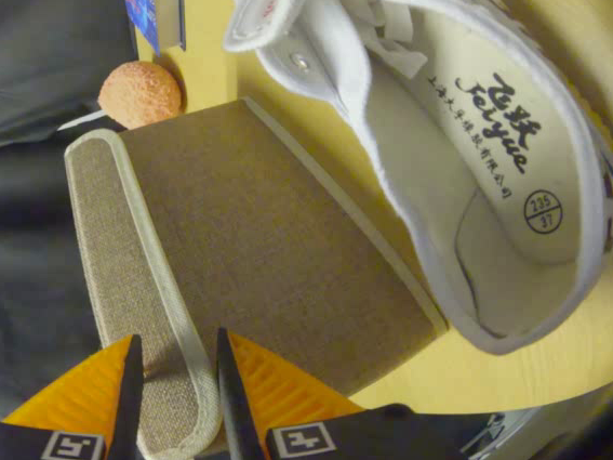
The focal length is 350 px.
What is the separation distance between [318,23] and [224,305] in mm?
140

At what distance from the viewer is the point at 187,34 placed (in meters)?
0.36

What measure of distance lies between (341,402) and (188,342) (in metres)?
0.07

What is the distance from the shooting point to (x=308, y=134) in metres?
0.27

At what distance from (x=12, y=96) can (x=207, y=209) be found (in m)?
0.86

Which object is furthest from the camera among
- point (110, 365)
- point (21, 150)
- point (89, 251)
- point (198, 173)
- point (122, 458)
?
point (21, 150)

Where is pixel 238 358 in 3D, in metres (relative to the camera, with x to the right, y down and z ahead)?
(-0.021, 0.054, 0.120)

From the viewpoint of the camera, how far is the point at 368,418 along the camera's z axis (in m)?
0.08

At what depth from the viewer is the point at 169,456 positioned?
110 millimetres

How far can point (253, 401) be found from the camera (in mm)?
94

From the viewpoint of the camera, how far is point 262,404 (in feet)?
0.30

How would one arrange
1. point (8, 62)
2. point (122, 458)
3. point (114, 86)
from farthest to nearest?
point (8, 62)
point (114, 86)
point (122, 458)

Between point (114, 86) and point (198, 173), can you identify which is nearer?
point (198, 173)

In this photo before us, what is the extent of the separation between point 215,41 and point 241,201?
0.782 ft

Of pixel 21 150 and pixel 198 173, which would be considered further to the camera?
pixel 21 150

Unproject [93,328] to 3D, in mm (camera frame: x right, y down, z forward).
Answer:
(-415, 246, 608)

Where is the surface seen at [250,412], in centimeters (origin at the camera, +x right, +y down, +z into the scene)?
(-1.1, 5.9, 8.8)

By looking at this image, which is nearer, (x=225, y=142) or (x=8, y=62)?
(x=225, y=142)

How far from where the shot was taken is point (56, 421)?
0.06 metres

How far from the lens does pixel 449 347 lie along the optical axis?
0.21 m

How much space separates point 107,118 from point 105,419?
0.97m

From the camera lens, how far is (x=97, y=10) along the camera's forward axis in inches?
21.82
